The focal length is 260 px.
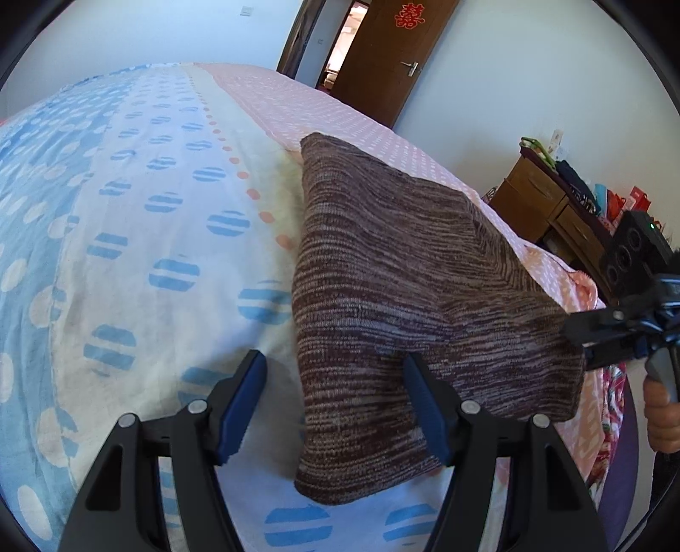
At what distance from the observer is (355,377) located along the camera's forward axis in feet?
0.345

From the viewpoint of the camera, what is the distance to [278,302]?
0.468ft

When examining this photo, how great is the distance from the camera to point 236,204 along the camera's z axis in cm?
18.4

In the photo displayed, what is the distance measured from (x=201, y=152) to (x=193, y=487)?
279mm

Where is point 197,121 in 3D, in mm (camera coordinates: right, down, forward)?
(-178, -222, 256)

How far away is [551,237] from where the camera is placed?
40.02 inches

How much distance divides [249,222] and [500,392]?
21.0 centimetres

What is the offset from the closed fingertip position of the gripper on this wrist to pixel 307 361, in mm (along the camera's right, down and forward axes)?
(-10, -5, -25)

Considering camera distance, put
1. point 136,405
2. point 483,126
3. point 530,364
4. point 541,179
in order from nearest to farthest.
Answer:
point 136,405 → point 530,364 → point 541,179 → point 483,126

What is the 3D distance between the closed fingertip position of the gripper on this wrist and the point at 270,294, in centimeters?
4.9

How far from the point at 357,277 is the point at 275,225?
0.277ft

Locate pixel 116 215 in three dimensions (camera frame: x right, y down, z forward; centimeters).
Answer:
(-16.2, -5.5, 14.0)

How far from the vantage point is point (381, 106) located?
1.898 m

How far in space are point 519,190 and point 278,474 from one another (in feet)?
4.561

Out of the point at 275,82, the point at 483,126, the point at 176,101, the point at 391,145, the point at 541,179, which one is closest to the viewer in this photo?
the point at 176,101

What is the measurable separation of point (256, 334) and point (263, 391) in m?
0.030

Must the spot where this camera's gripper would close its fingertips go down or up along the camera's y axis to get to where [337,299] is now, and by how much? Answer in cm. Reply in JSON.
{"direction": "up", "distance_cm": 3.0}

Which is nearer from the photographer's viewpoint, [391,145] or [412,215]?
[412,215]

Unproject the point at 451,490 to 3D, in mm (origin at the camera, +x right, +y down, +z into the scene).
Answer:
(30, 50, 45)

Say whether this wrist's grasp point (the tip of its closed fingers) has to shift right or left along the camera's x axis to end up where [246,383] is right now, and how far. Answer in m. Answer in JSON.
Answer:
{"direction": "left", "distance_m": 0.032}

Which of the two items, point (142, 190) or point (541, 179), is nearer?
point (142, 190)

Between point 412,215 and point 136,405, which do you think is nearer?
point 136,405

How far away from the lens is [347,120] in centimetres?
45.1

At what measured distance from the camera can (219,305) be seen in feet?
0.427

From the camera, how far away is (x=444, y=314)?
0.493ft

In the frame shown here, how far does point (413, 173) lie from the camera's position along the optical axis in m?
0.354

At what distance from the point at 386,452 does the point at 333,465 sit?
24mm
